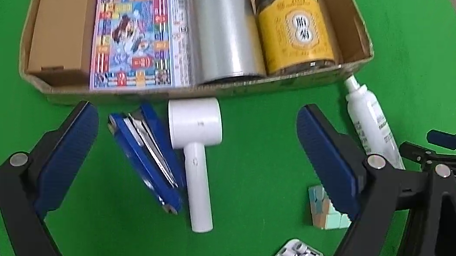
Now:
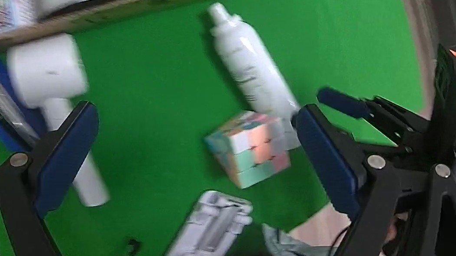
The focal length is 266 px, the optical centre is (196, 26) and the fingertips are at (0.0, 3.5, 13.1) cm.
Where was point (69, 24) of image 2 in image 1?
[219, 90]
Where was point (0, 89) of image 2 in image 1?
[149, 129]
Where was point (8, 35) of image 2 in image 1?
[167, 90]
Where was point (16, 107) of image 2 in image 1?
[157, 144]
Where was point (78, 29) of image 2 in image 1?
[224, 96]
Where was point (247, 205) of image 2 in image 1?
[321, 255]
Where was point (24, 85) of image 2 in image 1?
[175, 130]
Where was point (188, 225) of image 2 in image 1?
out of view
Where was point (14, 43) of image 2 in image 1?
[170, 97]
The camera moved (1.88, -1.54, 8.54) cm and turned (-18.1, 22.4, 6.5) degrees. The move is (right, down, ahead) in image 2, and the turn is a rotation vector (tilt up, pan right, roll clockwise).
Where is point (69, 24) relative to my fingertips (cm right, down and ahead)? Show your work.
Match in image 1: (219, 90)
Lens distortion: too large to triangulate
Depth by eye: about 20.1 cm
Right of the camera: about -10.5 cm
Down from the camera: about -0.2 cm
Offset = (right, down, depth) - fingertips = (-10.5, -0.2, 20.1) - (0.0, 3.5, 13.1) = (-10.5, -3.7, 7.0) cm
Between the fingers? no
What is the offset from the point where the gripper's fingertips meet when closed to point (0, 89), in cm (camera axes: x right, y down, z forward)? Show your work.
Match in image 1: (149, 129)
Lens distortion: too large to triangulate
Depth by eye: about 18.5 cm
Right of the camera: about -17.5 cm
Down from the camera: about 5.6 cm
Offset = (right, down, depth) - fingertips = (-17.5, 5.6, 18.5) - (0.0, 3.5, 13.1) = (-17.5, 2.1, 5.4) cm
Between the fingers? no
